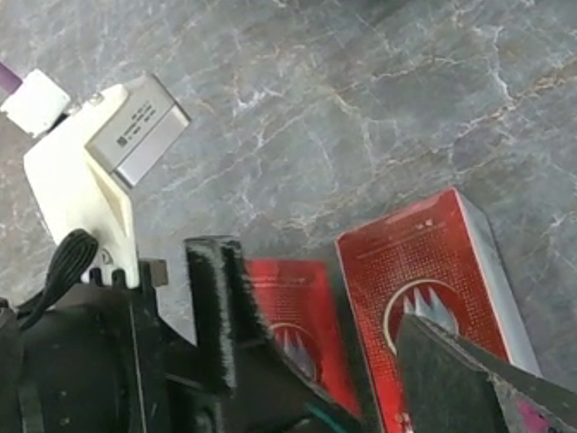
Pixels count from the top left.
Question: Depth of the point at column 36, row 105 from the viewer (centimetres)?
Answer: about 23.7 centimetres

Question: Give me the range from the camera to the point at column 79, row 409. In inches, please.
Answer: about 8.3 inches

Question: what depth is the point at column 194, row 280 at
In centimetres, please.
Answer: about 22.6 centimetres

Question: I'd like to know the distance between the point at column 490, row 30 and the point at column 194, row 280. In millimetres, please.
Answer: about 202 millimetres

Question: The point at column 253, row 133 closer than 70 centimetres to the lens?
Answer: yes

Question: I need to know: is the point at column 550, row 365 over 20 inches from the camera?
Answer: no

